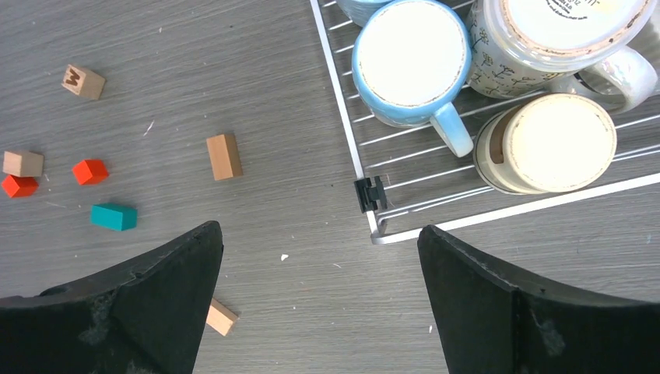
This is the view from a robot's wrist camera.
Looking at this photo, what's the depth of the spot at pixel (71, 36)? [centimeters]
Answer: 44.6 cm.
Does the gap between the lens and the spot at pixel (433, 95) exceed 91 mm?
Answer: Yes.
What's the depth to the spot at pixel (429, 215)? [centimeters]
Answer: 36.3 cm.
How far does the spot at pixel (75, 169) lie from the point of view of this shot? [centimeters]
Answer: 43.3 cm.
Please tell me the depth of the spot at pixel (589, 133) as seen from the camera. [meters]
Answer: 0.211 m.
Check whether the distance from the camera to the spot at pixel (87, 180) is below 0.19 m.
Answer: No.
